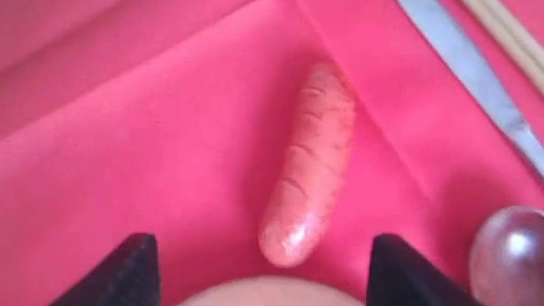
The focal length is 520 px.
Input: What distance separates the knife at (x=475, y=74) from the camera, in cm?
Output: Estimated at 25 cm.
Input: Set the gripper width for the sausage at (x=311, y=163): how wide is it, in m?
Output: Around 0.03 m across.
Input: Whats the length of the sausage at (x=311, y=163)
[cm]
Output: That's around 9 cm.
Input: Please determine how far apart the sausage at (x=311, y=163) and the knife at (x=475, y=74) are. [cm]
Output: It's about 9 cm.
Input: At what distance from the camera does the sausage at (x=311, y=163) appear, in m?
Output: Estimated at 0.22 m.
